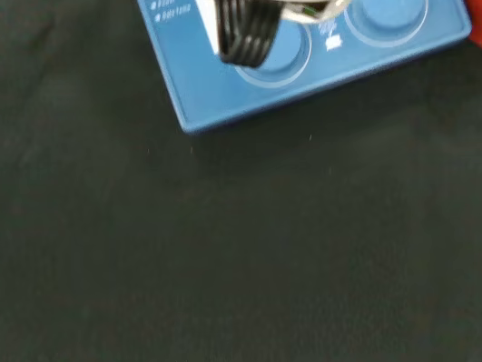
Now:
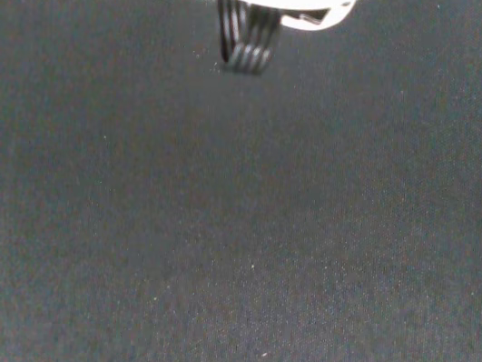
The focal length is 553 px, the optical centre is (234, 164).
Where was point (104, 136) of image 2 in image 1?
[147, 301]
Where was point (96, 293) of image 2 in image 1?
out of view
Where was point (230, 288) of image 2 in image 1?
out of view
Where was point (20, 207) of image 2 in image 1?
[83, 360]
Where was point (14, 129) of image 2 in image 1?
[80, 298]
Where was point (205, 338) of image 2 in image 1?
out of view
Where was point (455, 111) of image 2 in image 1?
[404, 273]
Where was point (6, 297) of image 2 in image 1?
out of view
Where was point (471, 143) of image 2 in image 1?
[419, 297]
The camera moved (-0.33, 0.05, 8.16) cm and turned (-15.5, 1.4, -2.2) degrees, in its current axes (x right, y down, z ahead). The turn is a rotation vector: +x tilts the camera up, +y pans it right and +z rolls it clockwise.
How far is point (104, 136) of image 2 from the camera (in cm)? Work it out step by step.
In image 1: (147, 301)
Lens distortion: small
Without the rotation = (147, 301) rotated by (15.5, -1.4, 2.2) degrees = (133, 145)
Parallax in x = 133 - 104 = 29 px
Pixels from centre = 133 - 234 = -101 px
Depth = (focal length * move right - pixels from centre * move ahead) / parallax = (553 * (-0.33) - (-101) * 8.16) / 29 = (-182.49 - (-824.16)) / 29 = 641.67 / 29 = 22.1 cm
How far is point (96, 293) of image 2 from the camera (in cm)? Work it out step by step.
In image 1: out of view, so can't triangulate
Estimated depth ≈ 21.2 cm
